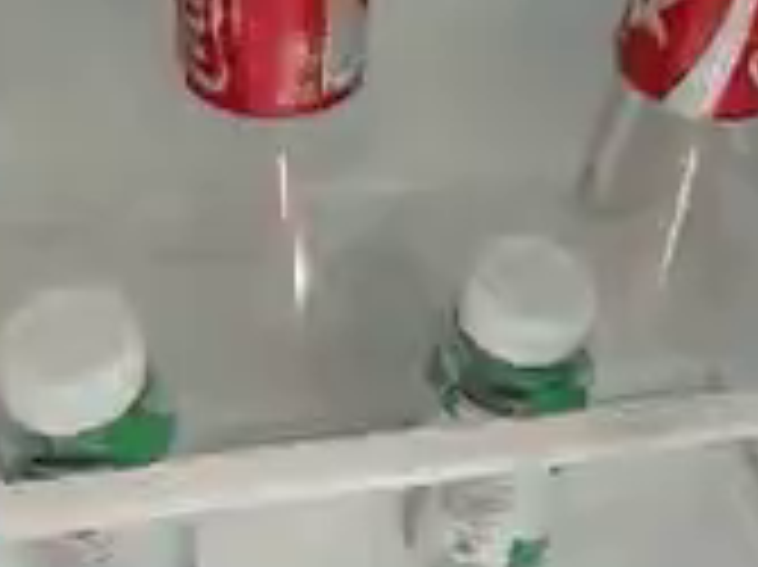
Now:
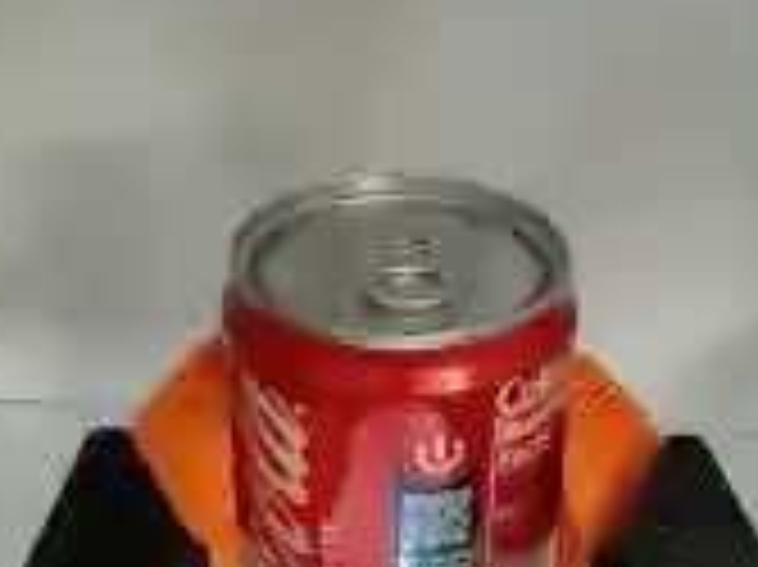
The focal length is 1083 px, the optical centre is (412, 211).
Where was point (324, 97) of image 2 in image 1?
out of view
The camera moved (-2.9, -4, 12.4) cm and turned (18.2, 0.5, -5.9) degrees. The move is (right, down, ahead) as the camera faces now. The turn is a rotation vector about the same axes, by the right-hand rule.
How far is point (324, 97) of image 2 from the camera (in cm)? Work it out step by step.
Match in image 1: out of view, so can't triangulate
Estimated depth ~ 28.3 cm
